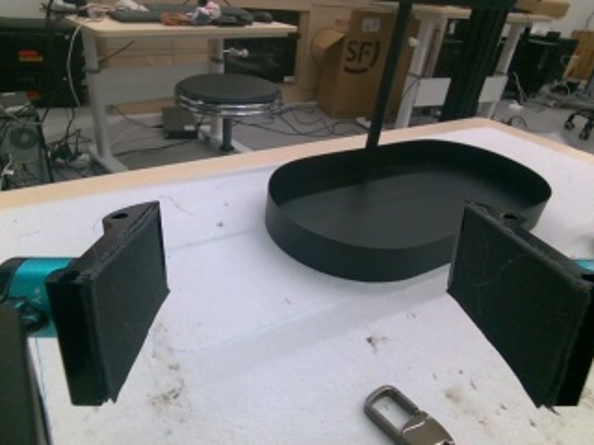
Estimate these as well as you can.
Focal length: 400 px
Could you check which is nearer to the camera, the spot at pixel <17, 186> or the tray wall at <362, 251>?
Looks like the tray wall at <362, 251>.
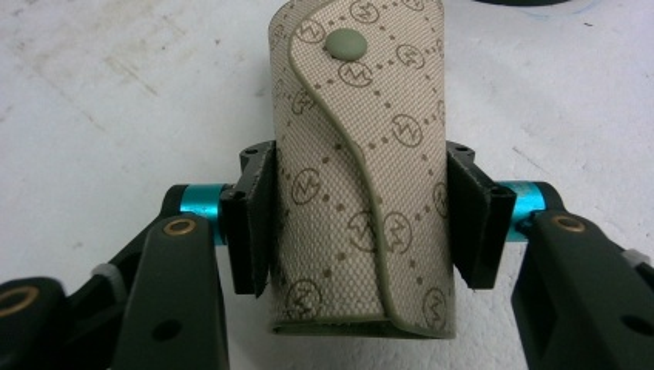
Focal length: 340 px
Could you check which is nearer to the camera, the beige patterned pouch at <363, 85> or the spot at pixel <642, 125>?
Looks like the beige patterned pouch at <363, 85>.
